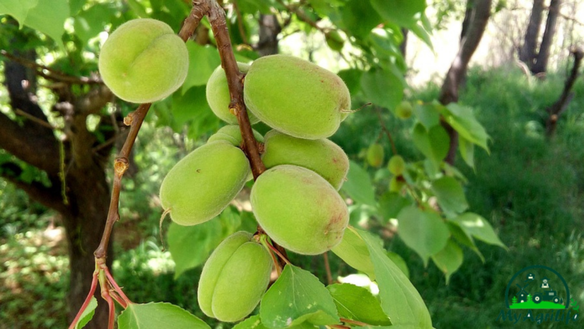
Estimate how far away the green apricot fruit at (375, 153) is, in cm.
76.2
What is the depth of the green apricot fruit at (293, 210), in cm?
22.0
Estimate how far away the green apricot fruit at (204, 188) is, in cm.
23.4
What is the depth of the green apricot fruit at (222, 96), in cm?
26.7
